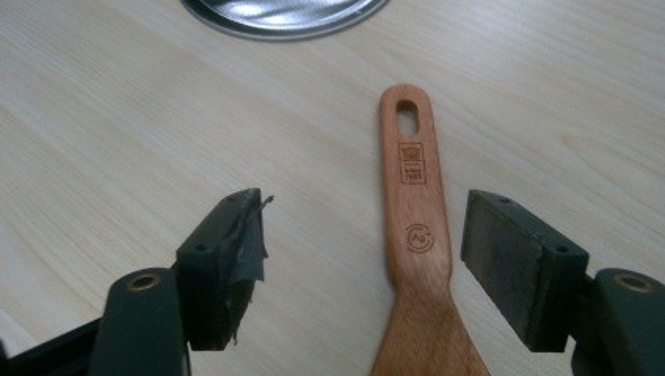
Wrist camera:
How far does the surface at <25, 159> lie from the point of view of this shot, in metres? Use a full sentence. Answer: In this image, the depth of the surface at <25, 159> is roughly 0.169 m.
Does the surface at <538, 263> or the surface at <32, 146> sit farther from the camera? Use a full sentence. Answer: Seen from the camera, of the surface at <538, 263> and the surface at <32, 146> the further one is the surface at <32, 146>.
Give the pixel coordinates of the spatula. Answer: <413, 212>
